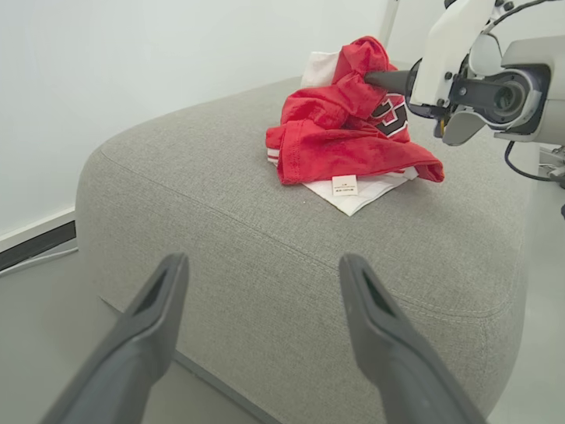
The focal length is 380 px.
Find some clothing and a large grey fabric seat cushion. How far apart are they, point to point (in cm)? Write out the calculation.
Clothing: at (342, 135), depth: about 39.7 cm
Large grey fabric seat cushion: at (183, 192), depth: about 40.9 cm
Gap across the image: about 17.8 cm
Depth gap = 40.9 - 39.7 = 1.2 cm
Total distance = sqrt(gap across the image^2 + depth gap^2) = sqrt(17.8^2 + 1.2^2) = 17.8 cm
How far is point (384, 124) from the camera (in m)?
0.435
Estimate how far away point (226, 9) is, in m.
0.857
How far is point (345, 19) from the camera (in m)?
1.296
